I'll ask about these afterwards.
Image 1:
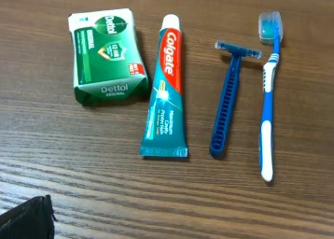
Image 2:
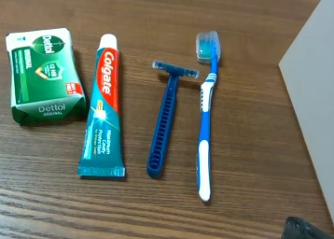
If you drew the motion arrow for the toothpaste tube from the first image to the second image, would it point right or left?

left

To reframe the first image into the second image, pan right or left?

right

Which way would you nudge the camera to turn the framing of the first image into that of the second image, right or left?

right

